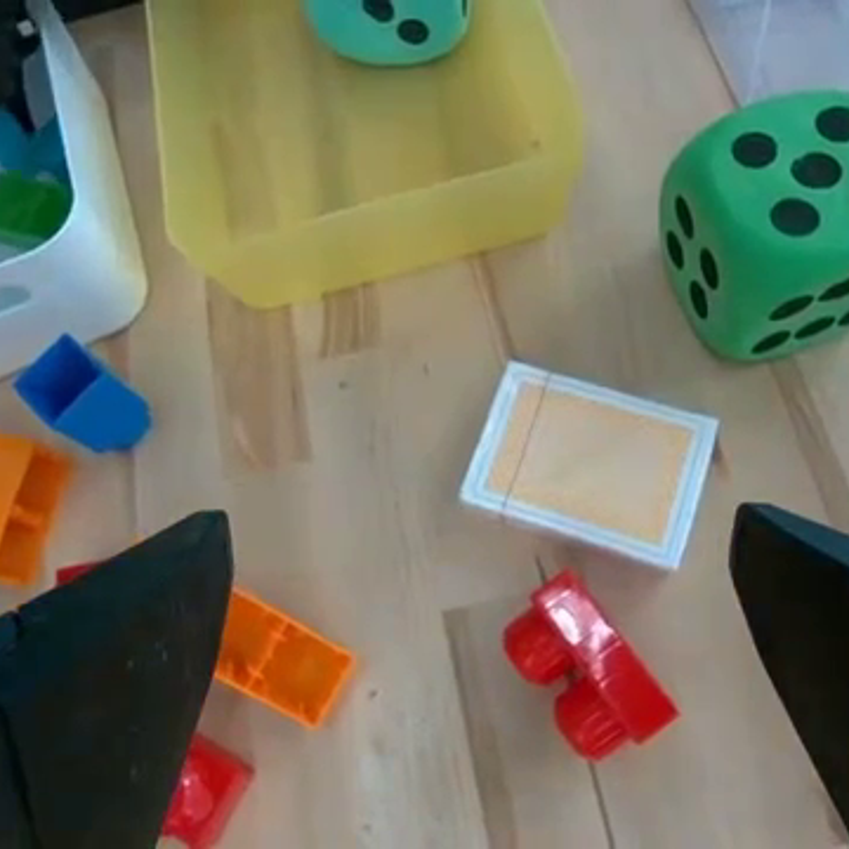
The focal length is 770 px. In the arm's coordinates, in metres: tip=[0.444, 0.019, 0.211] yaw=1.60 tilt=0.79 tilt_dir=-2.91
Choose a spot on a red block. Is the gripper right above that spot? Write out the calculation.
Red block: at (586, 666)
Going straight down, the gripper lands at: (563, 673)
Error right in the picture ≈ 0.008 m
Error up in the picture ≈ 0.001 m
Picture right, in the arm's axes = (cos(yaw), sin(yaw)) = (cos(1.60), sin(1.60)) = (-0.029, 1.000)
Picture up, in the arm's axes = (-sin(yaw), cos(yaw)) = (-1.000, -0.029)
Move = error right × picture right + error up × picture up = 0.008 × (-0.029, 1.000) + 0.001 × (-1.000, -0.029) = (-0.001, 0.008) m
New position = tip + move = (0.444, 0.019) + (-0.001, 0.008) = (0.443, 0.027) m
Length of the move = √((-0.001)² + 0.008²) = 0.008 m
Lined up (within 0.02 m)? 0.008 < 0.02, so yes
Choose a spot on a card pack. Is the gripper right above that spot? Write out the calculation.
Card pack: at (588, 463)
Going straight down, the gripper lands at: (563, 673)
Error right in the picture ≈ 0.015 m
Error up in the picture ≈ 0.081 m
Picture right, in the arm's axes = (cos(yaw), sin(yaw)) = (cos(1.60), sin(1.60)) = (-0.029, 1.000)
Picture up, in the arm's axes = (-sin(yaw), cos(yaw)) = (-1.000, -0.029)
Move = error right × picture right + error up × picture up = 0.015 × (-0.029, 1.000) + 0.081 × (-1.000, -0.029) = (-0.081, 0.013) m
New position = tip + move = (0.444, 0.019) + (-0.081, 0.013) = (0.363, 0.032) m
Length of the move = √((-0.081)² + 0.013²) = 0.082 m
Lined up (within 0.02 m)? 0.082 ≥ 0.02, so no
